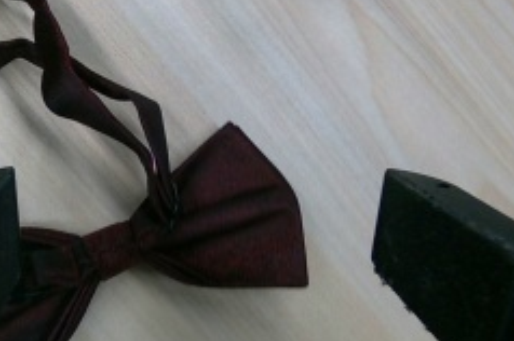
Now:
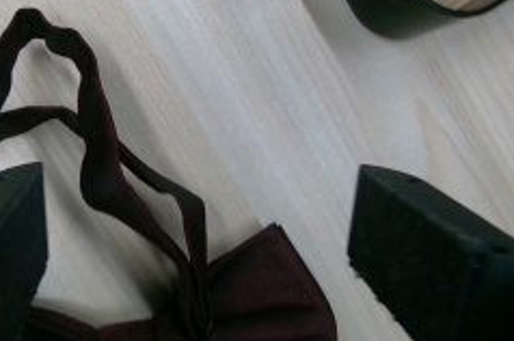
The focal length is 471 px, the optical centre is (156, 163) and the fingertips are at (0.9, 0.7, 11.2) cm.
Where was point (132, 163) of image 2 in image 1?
[86, 75]
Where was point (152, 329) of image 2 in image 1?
[129, 226]
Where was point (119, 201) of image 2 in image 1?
[81, 106]
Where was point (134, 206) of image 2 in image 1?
[95, 110]
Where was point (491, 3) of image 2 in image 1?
out of view
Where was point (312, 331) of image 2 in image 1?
[275, 206]
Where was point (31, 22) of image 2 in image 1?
out of view
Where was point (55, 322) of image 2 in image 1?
[42, 235]
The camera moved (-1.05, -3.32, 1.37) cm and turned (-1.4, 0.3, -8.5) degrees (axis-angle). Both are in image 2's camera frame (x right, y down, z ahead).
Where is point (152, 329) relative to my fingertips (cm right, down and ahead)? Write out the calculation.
Same point in image 1: (129, 226)
Lens distortion: small
Corrected for the turn = (129, 226) rotated by (1.4, -0.3, 8.5) degrees = (118, 210)
Parallax in y = 210 - 329 = -119 px
Pixels from centre = 210 - 163 = 47 px
Depth = (focal length * move down - pixels from centre * move ahead) / parallax = (471 * (-3.32) - 47 * 1.37) / (-119) = (-1563.72 - 64.39) / (-119) = -1628.11 / (-119) = 13.7 cm
Right of the camera = (x - centre x) * depth / focal length = (152 - 156) * 13.7 / 471 = -0.1 cm
Down from the camera = (y - centre y) * depth / focal length = (329 - 163) * 13.7 / 471 = 4.8 cm
Offset = (right, down, depth) - fingertips = (-0.1, 4.8, 13.7) - (0.9, 0.7, 11.2) = (-1.0, 4.1, 2.5) cm
Would the fingertips close on that exact spot? no
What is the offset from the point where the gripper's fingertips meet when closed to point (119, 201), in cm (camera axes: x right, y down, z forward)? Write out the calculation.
Same point in image 1: (81, 106)
Lens distortion: small
Corrected for the turn = (81, 106) rotated by (1.4, -0.3, 8.5) degrees = (88, 84)
Parallax in y = 84 - 201 = -117 px
Pixels from centre = 84 - 163 = -79 px
Depth = (focal length * move down - pixels from centre * move ahead) / parallax = (471 * (-3.32) - (-79) * 1.37) / (-117) = (-1563.72 - (-108.23)) / (-117) = -1455.49 / (-117) = 12.4 cm
Right of the camera = (x - centre x) * depth / focal length = (119 - 156) * 12.4 / 471 = -1.0 cm
Down from the camera = (y - centre y) * depth / focal length = (201 - 163) * 12.4 / 471 = 1.0 cm
Offset = (right, down, depth) - fingertips = (-1.0, 1.0, 12.4) - (0.9, 0.7, 11.2) = (-1.9, 0.3, 1.2) cm
Would the fingertips close on that exact spot? maybe
